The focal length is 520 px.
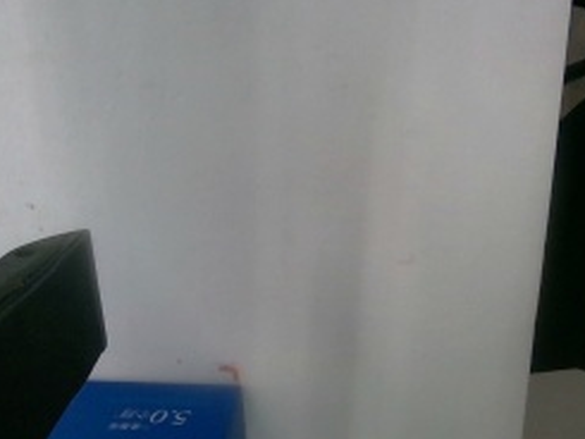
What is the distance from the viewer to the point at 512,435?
0.255 metres

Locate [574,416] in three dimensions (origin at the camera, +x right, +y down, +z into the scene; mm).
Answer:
(566, 396, 1015)

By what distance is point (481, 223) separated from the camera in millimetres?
230

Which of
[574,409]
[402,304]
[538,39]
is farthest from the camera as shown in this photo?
[574,409]

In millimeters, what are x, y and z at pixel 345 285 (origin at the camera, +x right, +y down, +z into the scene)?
(24, 31, 241)

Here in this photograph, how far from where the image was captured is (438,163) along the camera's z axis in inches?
8.83

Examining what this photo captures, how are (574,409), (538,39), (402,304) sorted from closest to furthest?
(538,39) → (402,304) → (574,409)

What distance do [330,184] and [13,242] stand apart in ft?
0.499

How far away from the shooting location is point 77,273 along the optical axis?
8.4 centimetres

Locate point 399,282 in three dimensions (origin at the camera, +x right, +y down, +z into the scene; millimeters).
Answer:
(50, 29, 239)

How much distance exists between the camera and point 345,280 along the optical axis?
0.788ft

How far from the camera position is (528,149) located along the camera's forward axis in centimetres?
22.1

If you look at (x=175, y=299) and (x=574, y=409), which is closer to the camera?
(x=175, y=299)

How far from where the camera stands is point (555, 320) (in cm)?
37.0

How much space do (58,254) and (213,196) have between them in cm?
15.5

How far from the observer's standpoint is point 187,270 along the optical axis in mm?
244

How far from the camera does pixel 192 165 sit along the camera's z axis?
231 millimetres

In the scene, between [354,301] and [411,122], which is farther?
[354,301]

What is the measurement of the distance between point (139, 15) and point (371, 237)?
0.137m

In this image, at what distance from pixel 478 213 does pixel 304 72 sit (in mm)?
98

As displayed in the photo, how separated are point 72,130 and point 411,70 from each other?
0.149 m

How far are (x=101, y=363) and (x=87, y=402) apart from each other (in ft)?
0.074

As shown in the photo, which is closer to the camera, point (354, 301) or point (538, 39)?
point (538, 39)
